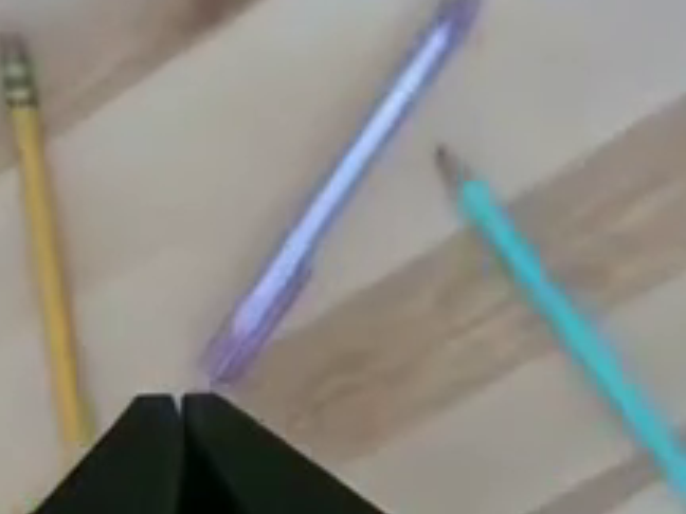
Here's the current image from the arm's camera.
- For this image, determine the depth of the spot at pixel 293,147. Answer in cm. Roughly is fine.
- 30 centimeters
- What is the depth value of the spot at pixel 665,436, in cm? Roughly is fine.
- 34 centimeters
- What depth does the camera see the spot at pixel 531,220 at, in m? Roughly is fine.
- 0.32 meters
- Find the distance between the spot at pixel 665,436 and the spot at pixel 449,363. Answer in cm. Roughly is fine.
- 7 centimeters
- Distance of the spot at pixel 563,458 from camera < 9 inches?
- no
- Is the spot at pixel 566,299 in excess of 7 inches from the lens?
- yes
